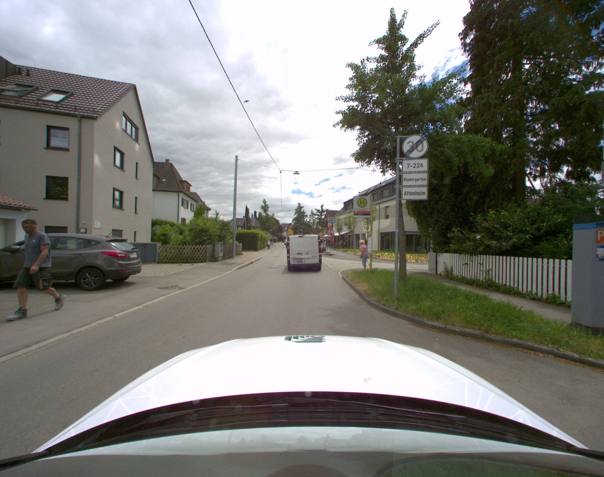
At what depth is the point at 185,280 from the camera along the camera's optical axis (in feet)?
33.1

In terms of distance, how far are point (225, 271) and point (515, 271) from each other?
12071mm

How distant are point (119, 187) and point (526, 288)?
878 inches

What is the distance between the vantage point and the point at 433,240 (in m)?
12.3

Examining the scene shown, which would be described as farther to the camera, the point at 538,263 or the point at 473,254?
the point at 473,254

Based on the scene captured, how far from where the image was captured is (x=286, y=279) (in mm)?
10221

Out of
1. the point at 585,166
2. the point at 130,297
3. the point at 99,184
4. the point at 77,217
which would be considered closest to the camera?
the point at 130,297

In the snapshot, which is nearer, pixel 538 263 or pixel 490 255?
pixel 538 263

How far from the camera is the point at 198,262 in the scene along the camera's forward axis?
15.7 meters

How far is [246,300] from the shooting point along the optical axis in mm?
6706

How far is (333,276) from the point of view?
437 inches

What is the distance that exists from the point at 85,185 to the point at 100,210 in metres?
1.54

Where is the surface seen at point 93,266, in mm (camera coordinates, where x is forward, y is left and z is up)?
(7403, 6279, -831)

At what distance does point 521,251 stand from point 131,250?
1246 centimetres

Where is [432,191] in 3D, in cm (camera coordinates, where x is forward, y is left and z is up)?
(1230, -647, 229)

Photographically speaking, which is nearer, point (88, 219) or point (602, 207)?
point (602, 207)

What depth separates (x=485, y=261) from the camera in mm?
8464

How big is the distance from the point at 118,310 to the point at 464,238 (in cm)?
1134

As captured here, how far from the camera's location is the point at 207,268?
13.7 meters

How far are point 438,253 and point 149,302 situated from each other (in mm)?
12019

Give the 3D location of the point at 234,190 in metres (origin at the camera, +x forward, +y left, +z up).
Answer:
(20.77, 5.68, 3.98)

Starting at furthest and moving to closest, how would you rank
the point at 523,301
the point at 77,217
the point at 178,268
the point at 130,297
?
1. the point at 77,217
2. the point at 178,268
3. the point at 130,297
4. the point at 523,301

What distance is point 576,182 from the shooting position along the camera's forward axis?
8.35 metres
